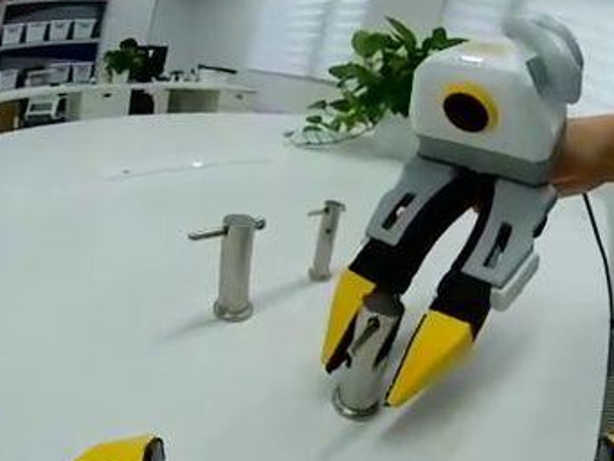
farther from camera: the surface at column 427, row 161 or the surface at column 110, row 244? surface at column 110, row 244
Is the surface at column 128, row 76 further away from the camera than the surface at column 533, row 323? yes
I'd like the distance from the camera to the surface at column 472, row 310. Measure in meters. 0.149
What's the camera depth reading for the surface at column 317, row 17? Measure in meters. 3.240
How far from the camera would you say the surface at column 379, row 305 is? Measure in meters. 0.160
